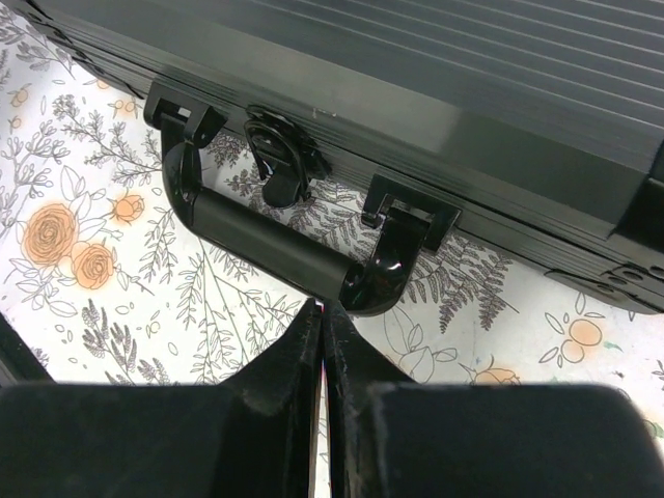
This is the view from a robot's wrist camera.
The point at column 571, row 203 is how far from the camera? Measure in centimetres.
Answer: 12.0
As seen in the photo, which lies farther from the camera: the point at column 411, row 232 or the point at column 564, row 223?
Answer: point at column 411, row 232
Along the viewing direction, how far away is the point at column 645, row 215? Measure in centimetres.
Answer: 11.3
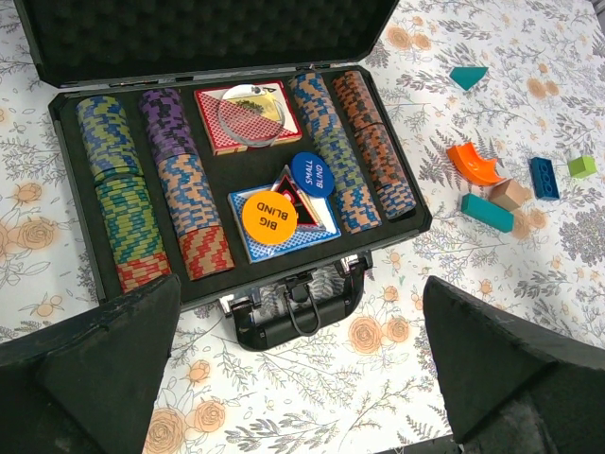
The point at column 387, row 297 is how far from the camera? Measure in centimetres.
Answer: 45.3
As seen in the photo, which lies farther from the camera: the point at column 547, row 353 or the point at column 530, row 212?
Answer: point at column 530, row 212
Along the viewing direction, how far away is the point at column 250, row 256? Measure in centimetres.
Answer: 35.1
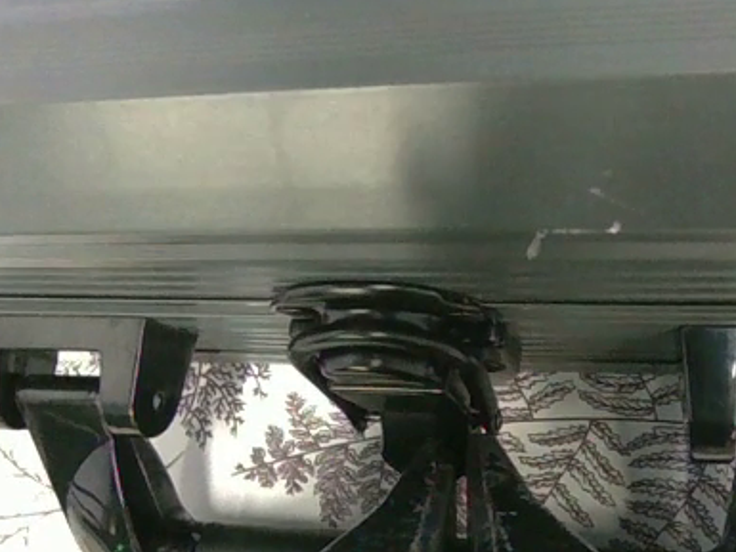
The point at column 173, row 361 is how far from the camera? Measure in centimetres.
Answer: 14.4
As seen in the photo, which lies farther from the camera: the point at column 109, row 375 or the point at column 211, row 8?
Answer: point at column 109, row 375
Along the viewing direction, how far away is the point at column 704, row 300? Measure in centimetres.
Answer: 10.1
